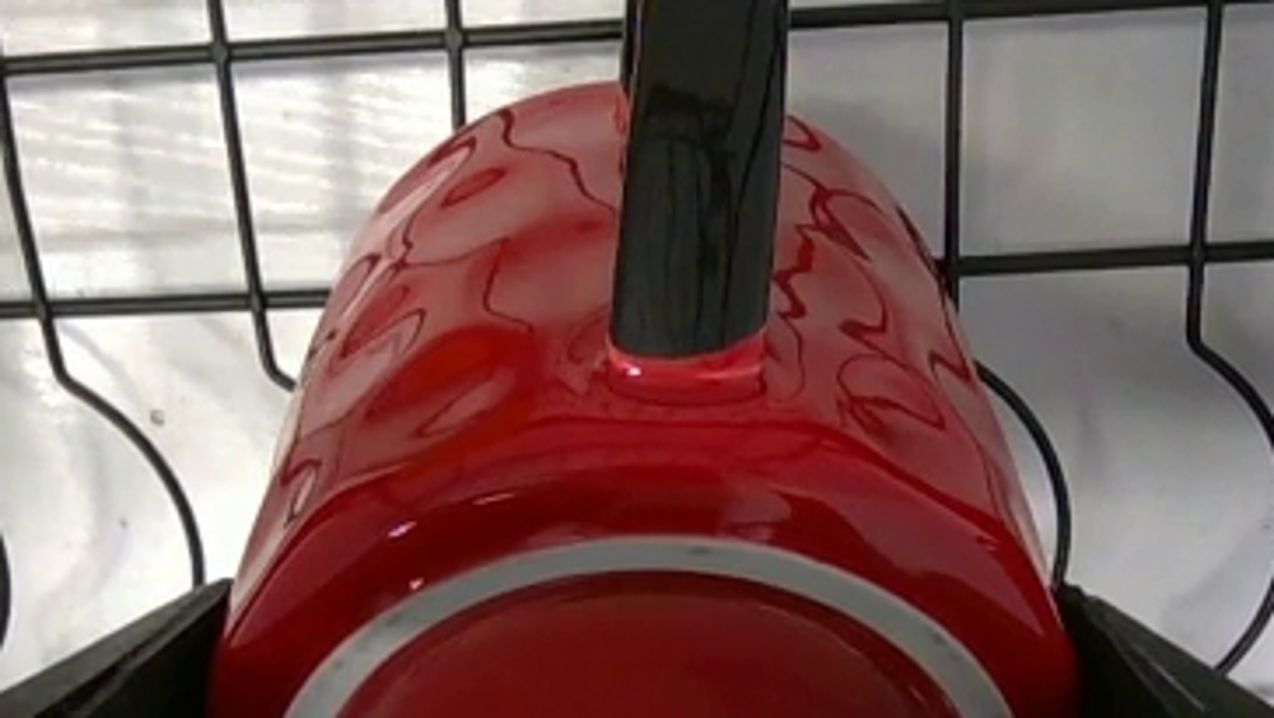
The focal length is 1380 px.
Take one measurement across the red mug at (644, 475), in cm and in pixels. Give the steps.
True span ≈ 7.6 cm
Opposite edges: (217, 641), (968, 350)
Span in the image = √((968 - 217)² + (641 - 350)²) = 805 px
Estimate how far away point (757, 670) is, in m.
0.108
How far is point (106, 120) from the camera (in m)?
0.225
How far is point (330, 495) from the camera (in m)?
0.110
